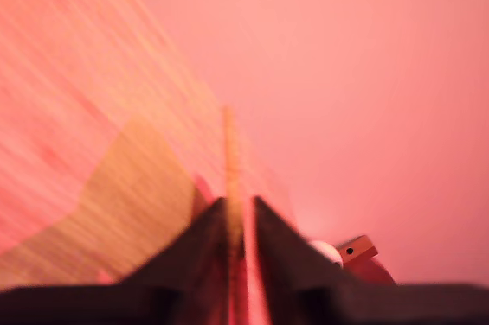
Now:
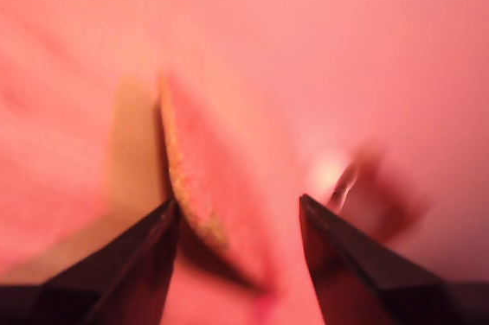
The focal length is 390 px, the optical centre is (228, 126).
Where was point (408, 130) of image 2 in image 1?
[400, 226]
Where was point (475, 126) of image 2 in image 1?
[465, 230]
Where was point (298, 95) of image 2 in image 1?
[294, 177]
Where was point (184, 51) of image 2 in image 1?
[195, 124]
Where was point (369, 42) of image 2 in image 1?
[366, 136]
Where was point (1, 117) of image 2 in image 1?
[35, 171]
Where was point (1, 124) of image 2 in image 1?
[34, 178]
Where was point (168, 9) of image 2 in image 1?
[185, 84]
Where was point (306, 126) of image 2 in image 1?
[299, 208]
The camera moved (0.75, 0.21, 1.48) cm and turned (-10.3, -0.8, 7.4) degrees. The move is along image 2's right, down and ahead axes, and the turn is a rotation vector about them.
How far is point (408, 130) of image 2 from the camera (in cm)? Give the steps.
Match in image 1: (400, 226)
Lens distortion: small
With the camera's turn undone = (400, 226) rotated by (10.3, 0.8, -7.4) degrees = (409, 132)
Shift in y = 132 - 130 = 2 px, too small to triangulate
Depth: about 66.2 cm
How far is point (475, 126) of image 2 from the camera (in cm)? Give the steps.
Match in image 1: (465, 230)
Lens distortion: small
With the camera's turn undone = (465, 230) rotated by (10.3, 0.8, -7.4) degrees = (474, 127)
Shift in x = 474 - 475 = -1 px, too small to triangulate
Depth: about 68.4 cm
